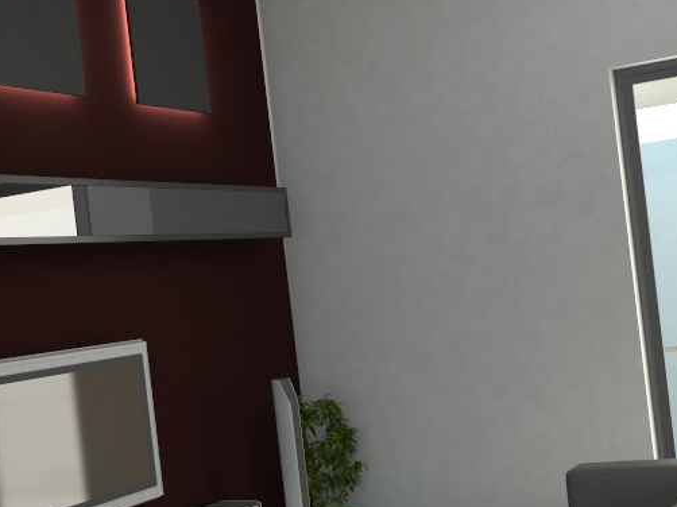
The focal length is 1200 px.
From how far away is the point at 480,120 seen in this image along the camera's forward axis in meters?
7.09

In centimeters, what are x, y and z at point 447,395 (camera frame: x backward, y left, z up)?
(-725, -66, -87)

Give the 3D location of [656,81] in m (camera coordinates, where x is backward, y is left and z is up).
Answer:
(-6.70, -1.80, 0.97)

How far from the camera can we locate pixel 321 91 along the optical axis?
760cm

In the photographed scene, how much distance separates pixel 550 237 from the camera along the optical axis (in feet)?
22.7

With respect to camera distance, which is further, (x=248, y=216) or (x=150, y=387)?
(x=248, y=216)

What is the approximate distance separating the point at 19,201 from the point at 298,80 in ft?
9.16

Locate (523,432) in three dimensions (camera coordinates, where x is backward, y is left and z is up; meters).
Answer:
(-7.02, -1.10, -1.06)

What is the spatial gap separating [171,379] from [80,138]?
1.39 meters

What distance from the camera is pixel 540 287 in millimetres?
6944

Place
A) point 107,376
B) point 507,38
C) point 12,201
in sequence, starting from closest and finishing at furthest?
1. point 12,201
2. point 107,376
3. point 507,38

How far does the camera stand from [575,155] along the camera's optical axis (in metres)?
6.82

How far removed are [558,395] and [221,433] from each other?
1.97 m

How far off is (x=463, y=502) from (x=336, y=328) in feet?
4.42

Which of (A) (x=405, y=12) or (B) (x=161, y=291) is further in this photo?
(A) (x=405, y=12)

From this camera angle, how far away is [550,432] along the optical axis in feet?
22.8

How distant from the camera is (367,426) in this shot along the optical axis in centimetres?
751

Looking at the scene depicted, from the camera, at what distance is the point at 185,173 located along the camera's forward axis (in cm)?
690

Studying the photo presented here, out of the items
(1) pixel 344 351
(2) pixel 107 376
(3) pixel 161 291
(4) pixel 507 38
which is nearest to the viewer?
(2) pixel 107 376

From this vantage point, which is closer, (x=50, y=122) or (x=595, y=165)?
(x=50, y=122)

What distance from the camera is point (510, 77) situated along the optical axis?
23.0ft

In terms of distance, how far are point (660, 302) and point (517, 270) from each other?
2.79 ft

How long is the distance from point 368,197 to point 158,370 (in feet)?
5.93
